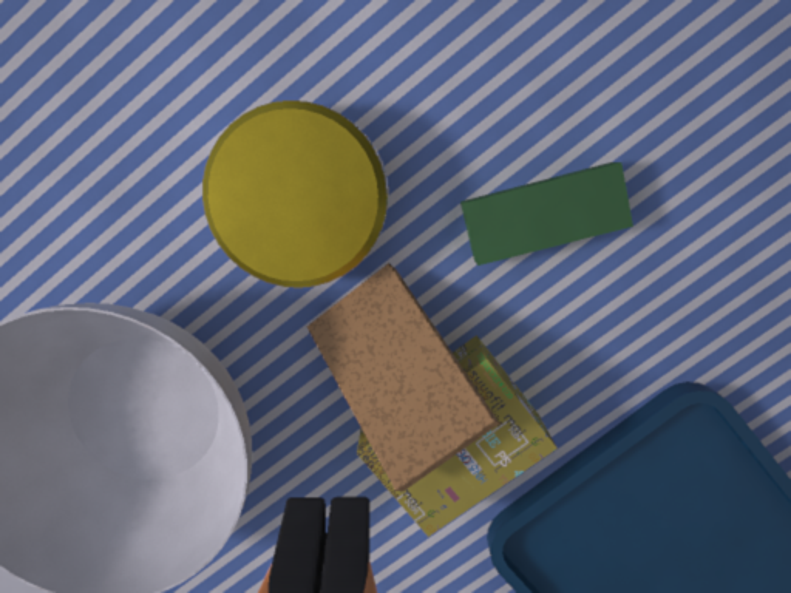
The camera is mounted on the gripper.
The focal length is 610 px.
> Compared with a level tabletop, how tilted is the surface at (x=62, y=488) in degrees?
52°.
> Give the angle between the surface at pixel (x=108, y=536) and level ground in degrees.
60°.
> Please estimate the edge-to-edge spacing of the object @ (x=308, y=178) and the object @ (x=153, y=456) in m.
0.038 m.
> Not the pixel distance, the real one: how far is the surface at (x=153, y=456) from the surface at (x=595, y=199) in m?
0.269 m.
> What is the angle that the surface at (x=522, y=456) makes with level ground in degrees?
0°.
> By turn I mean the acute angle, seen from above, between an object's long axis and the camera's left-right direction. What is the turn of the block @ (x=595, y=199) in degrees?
15°.
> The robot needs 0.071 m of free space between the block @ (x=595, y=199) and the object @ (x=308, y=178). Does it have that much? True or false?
False.
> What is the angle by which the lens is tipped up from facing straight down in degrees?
12°.
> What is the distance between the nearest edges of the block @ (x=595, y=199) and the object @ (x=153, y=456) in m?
0.129 m.
